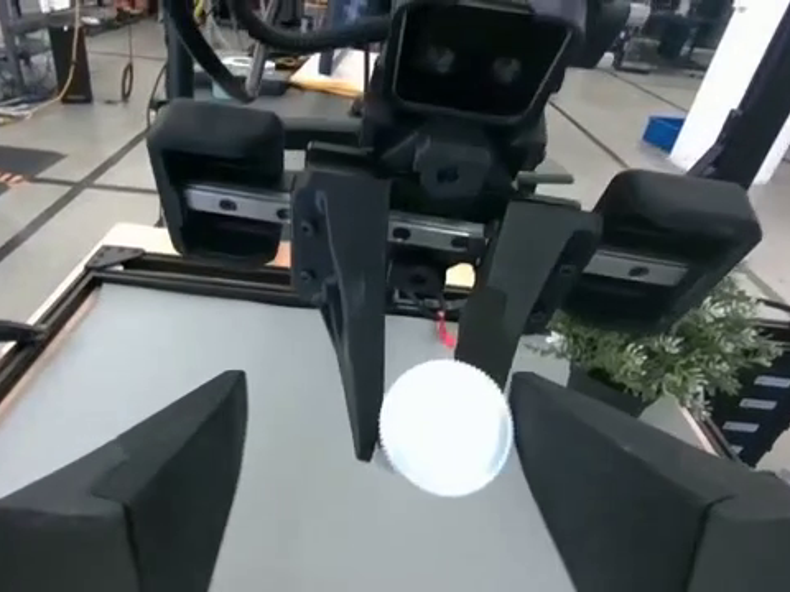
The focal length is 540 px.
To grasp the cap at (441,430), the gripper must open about 2.6 cm.
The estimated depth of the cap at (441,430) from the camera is 10.4 cm.
